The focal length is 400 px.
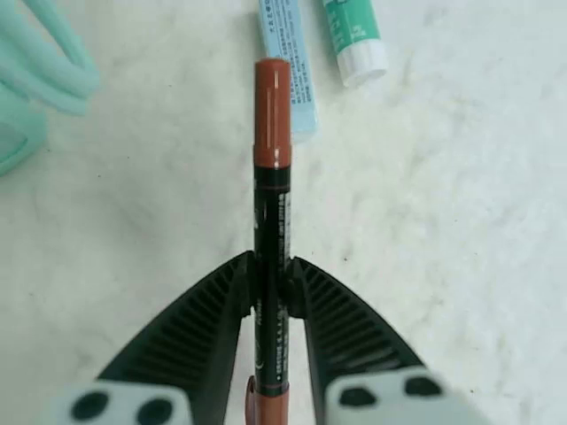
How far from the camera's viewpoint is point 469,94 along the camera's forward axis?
208mm

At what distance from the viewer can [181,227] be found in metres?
0.182

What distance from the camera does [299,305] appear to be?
0.403 ft

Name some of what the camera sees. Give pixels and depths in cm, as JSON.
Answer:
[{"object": "brown cap", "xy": [272, 119], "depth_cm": 11.9}, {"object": "green-and-white glue stick", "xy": [355, 35], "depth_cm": 18.8}, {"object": "light-blue eraser", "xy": [301, 88], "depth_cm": 18.2}]

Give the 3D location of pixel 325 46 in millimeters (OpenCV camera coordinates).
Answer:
(17, -83, 200)

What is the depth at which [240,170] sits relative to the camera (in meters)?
0.189

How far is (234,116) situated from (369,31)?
0.247 ft

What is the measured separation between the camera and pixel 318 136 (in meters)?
0.195

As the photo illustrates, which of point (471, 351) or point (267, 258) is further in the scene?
point (471, 351)

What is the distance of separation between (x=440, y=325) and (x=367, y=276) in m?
0.043

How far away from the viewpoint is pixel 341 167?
0.196 m

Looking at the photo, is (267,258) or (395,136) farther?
(395,136)

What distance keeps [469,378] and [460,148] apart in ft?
0.374

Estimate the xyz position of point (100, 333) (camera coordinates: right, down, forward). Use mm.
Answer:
(-83, 52, 173)

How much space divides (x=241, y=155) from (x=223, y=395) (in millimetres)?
116

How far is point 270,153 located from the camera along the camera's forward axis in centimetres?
12.2

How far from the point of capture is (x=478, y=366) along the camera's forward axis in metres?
0.195
